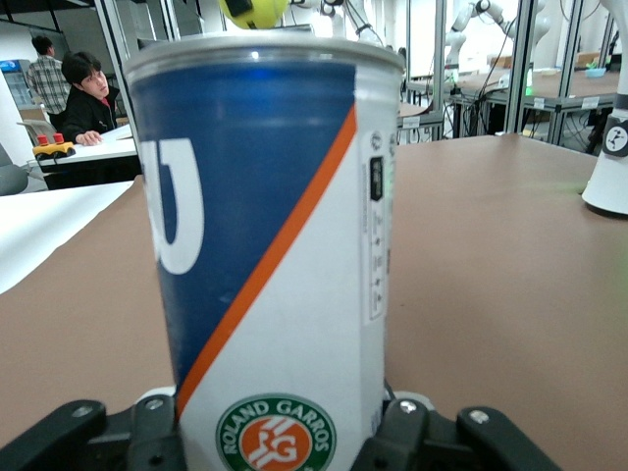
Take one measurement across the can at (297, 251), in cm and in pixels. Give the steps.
Real size ≈ 5.8 cm
Edge pixels: (155, 251), (389, 251)
Size in the image = 389 - 155 = 234 px
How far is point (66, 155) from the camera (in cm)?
169.9
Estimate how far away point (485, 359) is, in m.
0.357
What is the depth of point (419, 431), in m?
0.102
